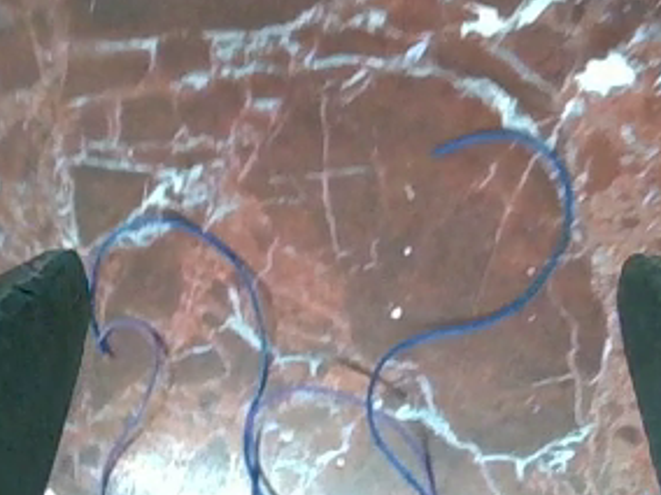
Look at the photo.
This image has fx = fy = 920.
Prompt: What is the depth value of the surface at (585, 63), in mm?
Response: approx. 342 mm

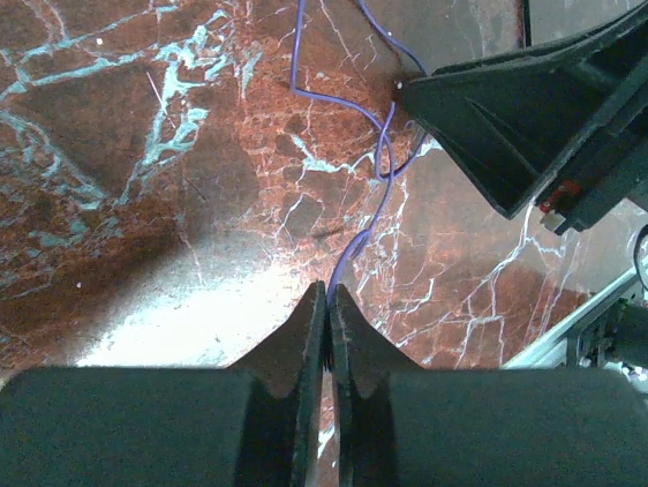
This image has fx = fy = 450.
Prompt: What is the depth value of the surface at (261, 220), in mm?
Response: approx. 184 mm

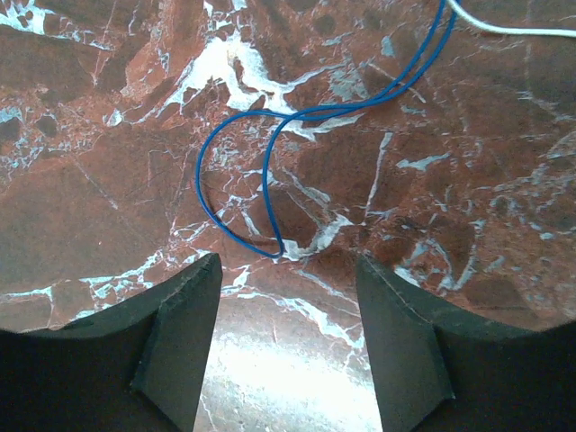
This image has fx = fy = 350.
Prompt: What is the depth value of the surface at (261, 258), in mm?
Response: approx. 175 mm

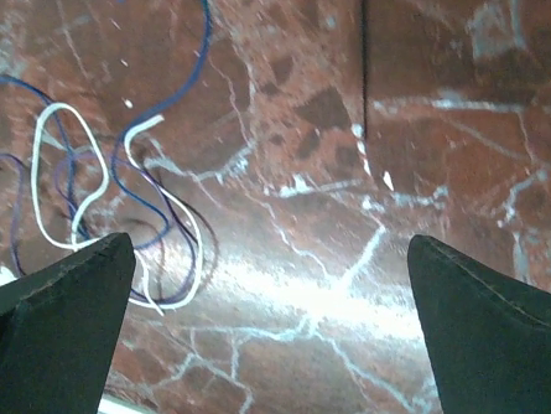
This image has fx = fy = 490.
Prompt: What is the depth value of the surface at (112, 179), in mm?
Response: approx. 308 mm

